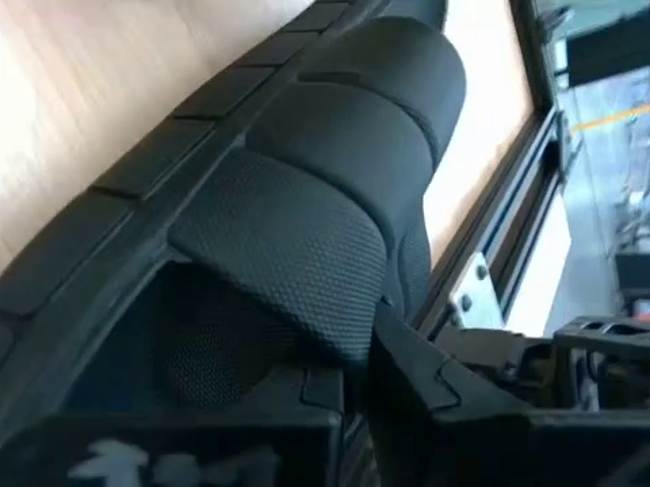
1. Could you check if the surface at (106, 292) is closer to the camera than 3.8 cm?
No
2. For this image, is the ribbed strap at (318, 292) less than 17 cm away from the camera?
Yes
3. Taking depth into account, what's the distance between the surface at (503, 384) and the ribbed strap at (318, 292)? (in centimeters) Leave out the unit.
15.0
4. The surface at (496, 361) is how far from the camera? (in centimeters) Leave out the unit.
20.8
